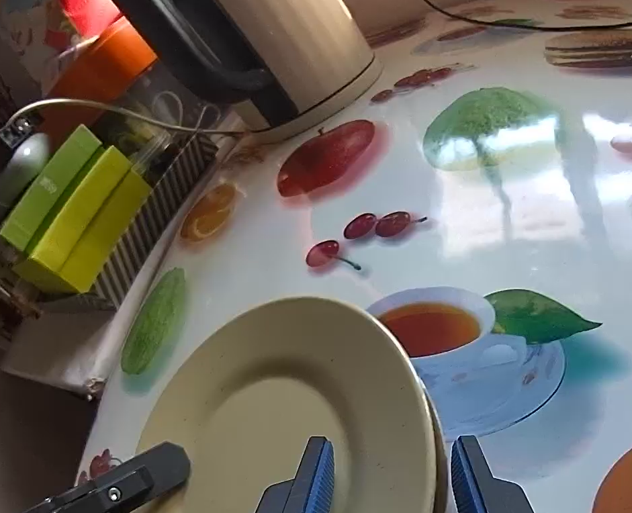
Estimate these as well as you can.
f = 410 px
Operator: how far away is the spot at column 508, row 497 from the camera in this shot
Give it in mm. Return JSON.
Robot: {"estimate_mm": 72}
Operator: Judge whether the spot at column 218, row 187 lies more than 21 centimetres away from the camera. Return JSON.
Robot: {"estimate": true}
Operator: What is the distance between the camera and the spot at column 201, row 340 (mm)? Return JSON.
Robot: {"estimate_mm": 248}
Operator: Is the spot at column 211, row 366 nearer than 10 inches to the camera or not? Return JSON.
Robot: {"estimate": true}
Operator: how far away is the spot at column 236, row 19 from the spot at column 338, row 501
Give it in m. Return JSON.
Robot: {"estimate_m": 0.330}
